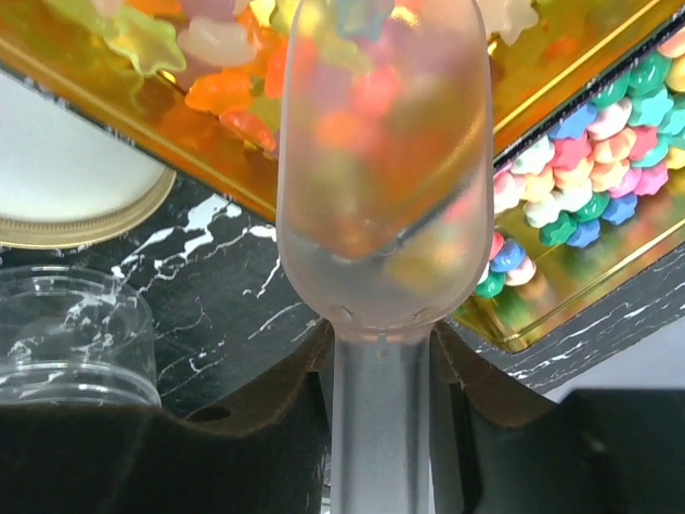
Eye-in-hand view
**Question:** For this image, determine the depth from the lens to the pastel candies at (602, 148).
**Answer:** Approx. 23.1 centimeters.

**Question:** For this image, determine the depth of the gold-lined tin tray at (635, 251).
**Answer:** Approx. 28.3 centimeters.

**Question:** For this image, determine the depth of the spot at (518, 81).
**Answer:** Approx. 16.7 centimeters.

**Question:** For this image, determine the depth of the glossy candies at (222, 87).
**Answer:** Approx. 15.3 centimeters.

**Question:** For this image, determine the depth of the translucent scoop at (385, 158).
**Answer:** Approx. 11.0 centimeters.

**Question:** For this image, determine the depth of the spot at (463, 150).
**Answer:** Approx. 11.1 centimeters.

